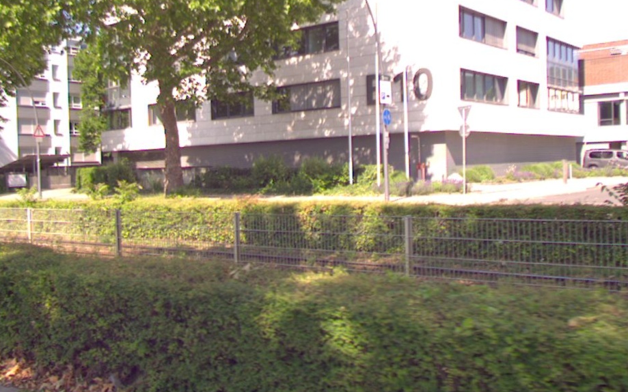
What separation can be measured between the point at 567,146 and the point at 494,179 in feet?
57.0

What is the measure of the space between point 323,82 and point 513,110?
11811 mm

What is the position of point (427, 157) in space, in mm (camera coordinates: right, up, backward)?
(5998, 2013, -36849)

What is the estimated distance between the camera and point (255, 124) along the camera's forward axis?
43.5 m

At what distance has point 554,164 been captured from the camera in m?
45.9

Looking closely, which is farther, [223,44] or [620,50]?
[620,50]

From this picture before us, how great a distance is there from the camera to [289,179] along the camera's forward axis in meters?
34.3

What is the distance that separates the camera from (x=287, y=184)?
3253 cm

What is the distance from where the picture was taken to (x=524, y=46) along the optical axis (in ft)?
146

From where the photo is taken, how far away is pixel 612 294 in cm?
766

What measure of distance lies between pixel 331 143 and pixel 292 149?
10.0ft

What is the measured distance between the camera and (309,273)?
9509 mm

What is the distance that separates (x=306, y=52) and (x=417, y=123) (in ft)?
28.9

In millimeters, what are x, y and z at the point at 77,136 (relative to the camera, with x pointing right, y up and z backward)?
(-24697, 5985, -69576)

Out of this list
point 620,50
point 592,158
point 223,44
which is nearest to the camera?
point 223,44

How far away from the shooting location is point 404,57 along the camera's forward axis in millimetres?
36710

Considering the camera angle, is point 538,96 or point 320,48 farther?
point 538,96

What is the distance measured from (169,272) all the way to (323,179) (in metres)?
21.3

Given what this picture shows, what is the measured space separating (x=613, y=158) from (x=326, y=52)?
23130mm

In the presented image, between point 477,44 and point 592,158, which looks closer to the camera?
point 477,44

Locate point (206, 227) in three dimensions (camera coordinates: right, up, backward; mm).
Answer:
(-2188, -627, -13658)

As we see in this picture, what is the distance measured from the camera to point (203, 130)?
46.5 meters

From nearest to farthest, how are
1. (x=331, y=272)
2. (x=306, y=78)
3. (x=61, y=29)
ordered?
1. (x=331, y=272)
2. (x=61, y=29)
3. (x=306, y=78)
